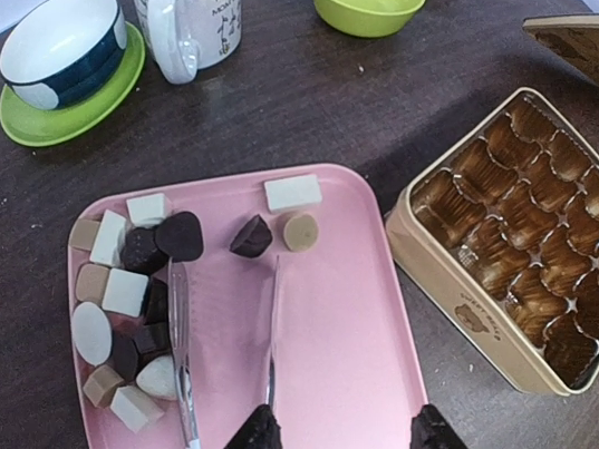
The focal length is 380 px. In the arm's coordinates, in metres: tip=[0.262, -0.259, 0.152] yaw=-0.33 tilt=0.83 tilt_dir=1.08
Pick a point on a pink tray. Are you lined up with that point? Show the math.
Pink tray: pixel (350, 394)
Spot straight below the gripper: (309, 395)
Gap right in the picture ≈ 0.027 m
Gap up in the picture ≈ 0.001 m
Picture right, in the arm's axes = (cos(yaw), sin(yaw)) = (cos(-0.33), sin(-0.33)) = (0.946, -0.324)
Picture up, in the arm's axes = (-sin(yaw), cos(yaw)) = (0.324, 0.946)
Move = gap right · picture right + gap up · picture up = 0.027 · (0.946, -0.324) + 0.001 · (0.324, 0.946) = (0.026, -0.008) m
New position = tip + move = (0.262, -0.259) + (0.026, -0.008) = (0.288, -0.267) m
Length of the move = √(0.026² + (-0.008)²) = 0.027 m
Lined up (within 0.02 m)? 0.027 ≥ 0.02, so no
